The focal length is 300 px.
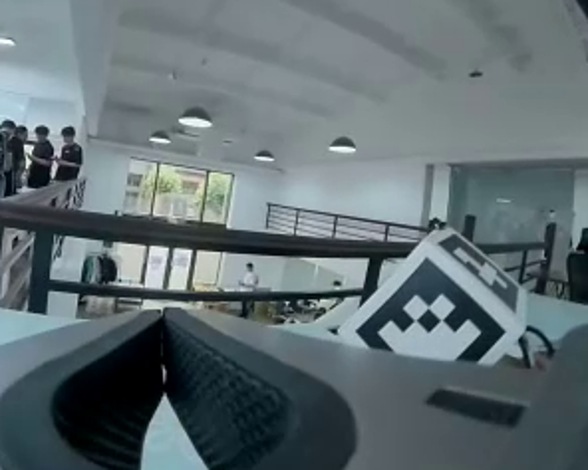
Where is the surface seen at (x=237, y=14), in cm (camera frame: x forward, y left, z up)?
(334.8, 53.2, 292.1)

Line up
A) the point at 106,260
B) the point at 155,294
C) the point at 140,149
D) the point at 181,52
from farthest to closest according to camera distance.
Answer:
the point at 106,260
the point at 140,149
the point at 181,52
the point at 155,294

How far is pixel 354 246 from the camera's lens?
1.403m

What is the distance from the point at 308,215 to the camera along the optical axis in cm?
724.6

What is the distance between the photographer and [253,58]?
14.565ft

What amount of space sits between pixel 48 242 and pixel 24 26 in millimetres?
4886

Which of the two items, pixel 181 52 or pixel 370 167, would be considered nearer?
pixel 181 52

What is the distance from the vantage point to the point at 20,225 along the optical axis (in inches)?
23.87

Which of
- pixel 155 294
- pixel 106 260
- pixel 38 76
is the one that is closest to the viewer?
pixel 155 294

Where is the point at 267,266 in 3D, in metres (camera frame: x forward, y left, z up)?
(8.240, 0.680, -0.849)

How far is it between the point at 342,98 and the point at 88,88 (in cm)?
518.3

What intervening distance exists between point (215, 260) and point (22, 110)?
5.543m

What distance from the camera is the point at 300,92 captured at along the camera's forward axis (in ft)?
19.683

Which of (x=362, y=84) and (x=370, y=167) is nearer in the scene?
(x=362, y=84)

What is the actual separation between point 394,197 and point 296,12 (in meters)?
4.209

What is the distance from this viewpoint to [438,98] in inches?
218.52

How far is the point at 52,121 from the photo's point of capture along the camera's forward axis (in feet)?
10.888

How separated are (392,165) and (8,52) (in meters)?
7.541

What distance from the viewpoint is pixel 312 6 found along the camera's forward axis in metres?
3.273

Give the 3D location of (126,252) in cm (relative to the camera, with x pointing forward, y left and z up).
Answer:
(698.7, 422.0, -61.6)

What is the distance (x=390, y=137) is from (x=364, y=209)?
1567mm

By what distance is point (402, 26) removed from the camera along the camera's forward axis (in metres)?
3.680

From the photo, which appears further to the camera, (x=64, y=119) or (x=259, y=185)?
(x=259, y=185)
